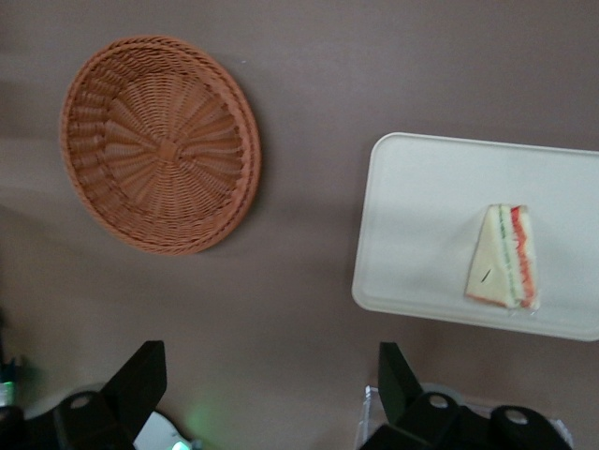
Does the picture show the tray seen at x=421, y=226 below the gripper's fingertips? No.
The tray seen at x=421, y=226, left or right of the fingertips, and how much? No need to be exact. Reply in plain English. Best guess: 7 inches to the right.
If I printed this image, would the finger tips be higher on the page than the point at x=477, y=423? Yes.
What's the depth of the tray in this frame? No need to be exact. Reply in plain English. 21 inches, roughly.
